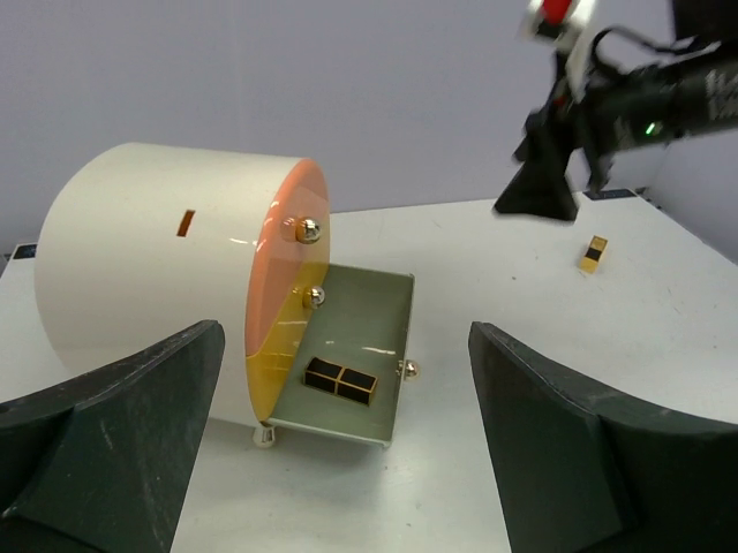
sideways offset of the shallow grey-green drawer at column 386, row 305 from fingertips = Right by 3.4 cm
fingertips → the black-gold compact at column 340, row 379 = 31.8 cm
the shallow grey-green drawer at column 386, row 305 distance along gripper axis = 22.2 cm
